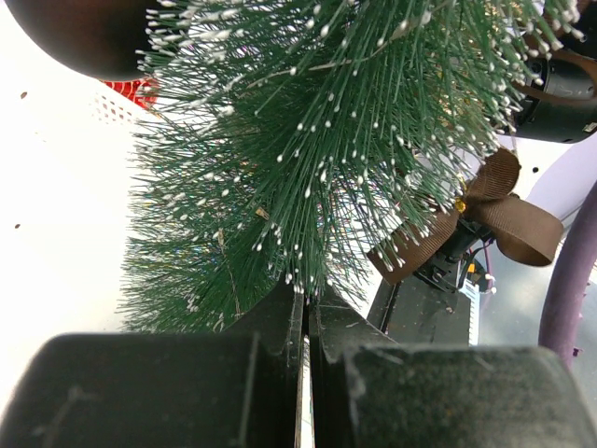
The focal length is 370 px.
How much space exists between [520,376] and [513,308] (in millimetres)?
669

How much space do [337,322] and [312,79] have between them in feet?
0.205

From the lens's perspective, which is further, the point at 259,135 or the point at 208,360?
the point at 259,135

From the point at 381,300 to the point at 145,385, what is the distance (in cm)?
47.1

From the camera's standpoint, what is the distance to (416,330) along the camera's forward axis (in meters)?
0.463

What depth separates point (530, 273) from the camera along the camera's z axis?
706mm

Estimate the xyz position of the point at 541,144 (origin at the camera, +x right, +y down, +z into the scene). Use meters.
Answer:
(0.306, -0.103, 0.463)

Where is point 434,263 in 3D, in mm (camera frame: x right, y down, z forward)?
(201, 60, 559)

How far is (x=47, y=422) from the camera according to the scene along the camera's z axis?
0.096ft

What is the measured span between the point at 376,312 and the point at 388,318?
0.018 metres

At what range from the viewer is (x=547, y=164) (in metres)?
0.466

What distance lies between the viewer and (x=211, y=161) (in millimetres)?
119

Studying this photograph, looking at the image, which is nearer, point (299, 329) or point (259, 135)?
point (299, 329)

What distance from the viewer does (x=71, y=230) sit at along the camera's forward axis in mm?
354

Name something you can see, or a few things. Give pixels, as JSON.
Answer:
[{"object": "brown ribbon bow", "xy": [494, 210]}]

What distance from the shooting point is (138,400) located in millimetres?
30

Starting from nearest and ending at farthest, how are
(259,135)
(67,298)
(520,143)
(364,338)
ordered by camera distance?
(364,338) → (259,135) → (67,298) → (520,143)

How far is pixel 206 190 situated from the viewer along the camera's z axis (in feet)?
0.405
